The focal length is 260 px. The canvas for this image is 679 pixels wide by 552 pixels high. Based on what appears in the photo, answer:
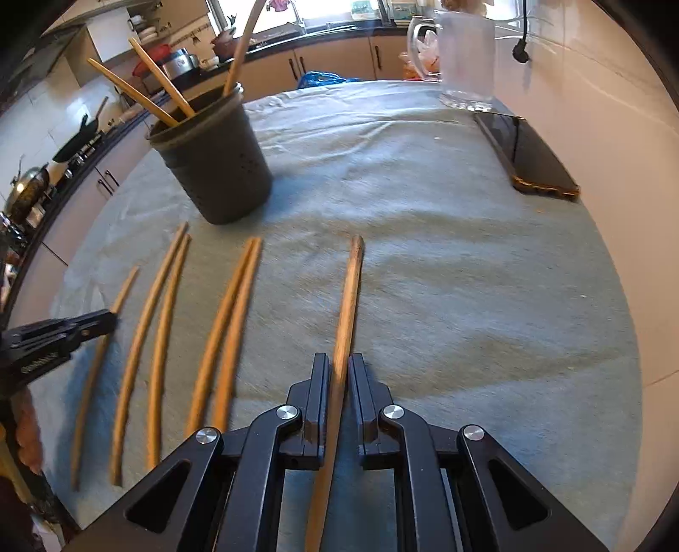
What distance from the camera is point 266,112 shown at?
13.31 inches

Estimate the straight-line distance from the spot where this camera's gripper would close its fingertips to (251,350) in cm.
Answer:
5.0

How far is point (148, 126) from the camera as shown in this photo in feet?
2.806

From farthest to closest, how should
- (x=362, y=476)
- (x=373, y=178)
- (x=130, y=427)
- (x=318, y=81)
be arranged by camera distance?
(x=318, y=81) > (x=373, y=178) > (x=130, y=427) > (x=362, y=476)

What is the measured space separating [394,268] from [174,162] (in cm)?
16.9

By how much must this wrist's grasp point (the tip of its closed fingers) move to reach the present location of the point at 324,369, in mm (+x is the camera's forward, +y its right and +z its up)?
(-24, -5, 5)

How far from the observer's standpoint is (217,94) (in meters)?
0.152

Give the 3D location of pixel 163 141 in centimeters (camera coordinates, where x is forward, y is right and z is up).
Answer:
(12.5, -11.5, 10.2)

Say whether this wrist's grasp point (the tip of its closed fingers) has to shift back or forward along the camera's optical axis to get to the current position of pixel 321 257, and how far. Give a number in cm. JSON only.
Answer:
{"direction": "forward", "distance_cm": 3.6}

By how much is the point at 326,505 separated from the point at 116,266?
0.304m

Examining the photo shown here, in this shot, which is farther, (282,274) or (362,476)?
(282,274)

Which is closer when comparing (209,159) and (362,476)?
(362,476)

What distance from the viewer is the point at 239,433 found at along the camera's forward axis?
0.070 m

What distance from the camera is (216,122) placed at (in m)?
0.130

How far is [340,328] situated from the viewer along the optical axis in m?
0.136

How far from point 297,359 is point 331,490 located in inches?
2.79

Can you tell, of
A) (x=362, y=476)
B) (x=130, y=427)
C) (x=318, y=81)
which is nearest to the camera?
(x=362, y=476)

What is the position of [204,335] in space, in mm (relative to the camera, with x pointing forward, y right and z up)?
(153, -84, -27)

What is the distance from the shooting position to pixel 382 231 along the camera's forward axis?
0.550ft

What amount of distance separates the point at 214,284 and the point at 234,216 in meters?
0.064

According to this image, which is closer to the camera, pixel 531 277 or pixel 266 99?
pixel 531 277

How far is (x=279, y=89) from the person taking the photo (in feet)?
3.409

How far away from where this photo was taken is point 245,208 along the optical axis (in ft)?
0.654

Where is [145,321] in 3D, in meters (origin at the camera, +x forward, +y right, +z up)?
(0.168, -0.151, -0.023)

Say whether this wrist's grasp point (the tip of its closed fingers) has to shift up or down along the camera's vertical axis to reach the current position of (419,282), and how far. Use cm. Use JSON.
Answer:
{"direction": "up", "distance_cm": 4.3}

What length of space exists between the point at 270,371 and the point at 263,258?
0.261 ft

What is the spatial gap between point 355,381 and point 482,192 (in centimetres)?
17.4
